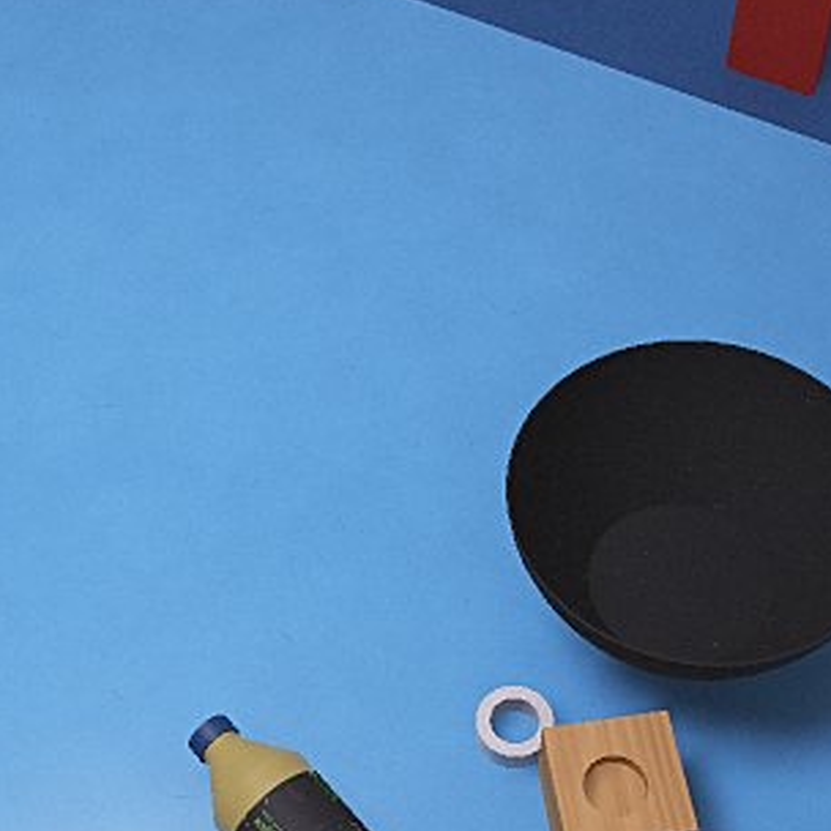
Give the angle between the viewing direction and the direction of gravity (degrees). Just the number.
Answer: 36
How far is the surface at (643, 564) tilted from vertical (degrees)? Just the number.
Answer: 90
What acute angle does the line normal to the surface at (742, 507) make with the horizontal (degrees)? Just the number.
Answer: 39
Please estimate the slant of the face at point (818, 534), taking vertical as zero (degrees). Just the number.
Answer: 33
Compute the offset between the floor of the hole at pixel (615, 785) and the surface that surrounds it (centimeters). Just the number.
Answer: 1.0
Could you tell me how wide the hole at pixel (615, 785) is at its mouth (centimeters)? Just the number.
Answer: 3.9
